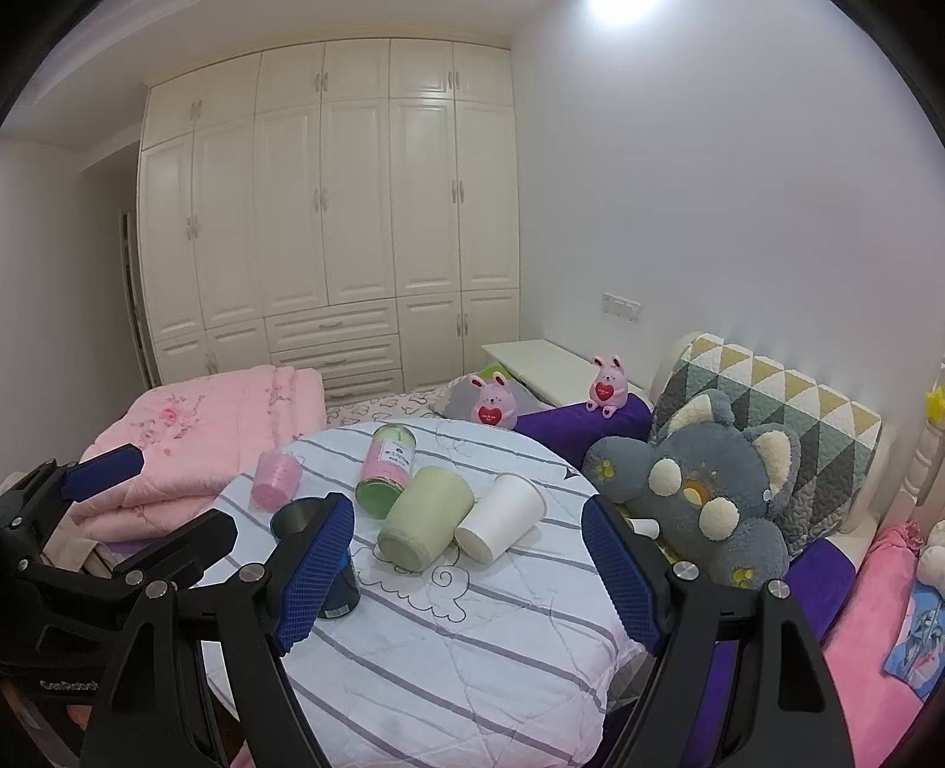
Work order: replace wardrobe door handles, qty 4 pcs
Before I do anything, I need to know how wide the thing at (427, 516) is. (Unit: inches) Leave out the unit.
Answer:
3
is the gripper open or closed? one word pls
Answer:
Open
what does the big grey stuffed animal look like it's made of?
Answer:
It looks like soft plush fabric.
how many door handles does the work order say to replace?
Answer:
The work order says to replace 4 pcs.
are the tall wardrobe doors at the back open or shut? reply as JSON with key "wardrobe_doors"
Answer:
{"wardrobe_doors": "shut"}
